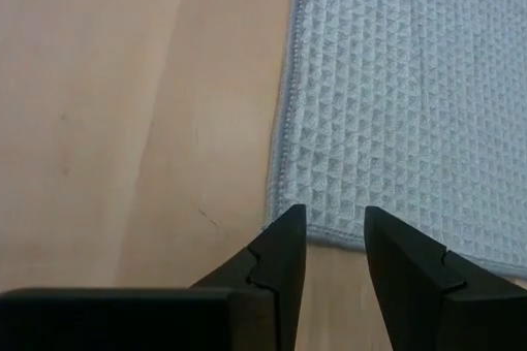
> how far forward must the claw go to be level with the microfiber towel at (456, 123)
(Unit: cm)
8.1 cm
> As the gripper's camera sees it, which way, up or down, to aim at the microfiber towel?
Up
> Find the left/right offset of the microfiber towel relative to the tips of the gripper. (Unit: cm)
Right by 6.9 cm
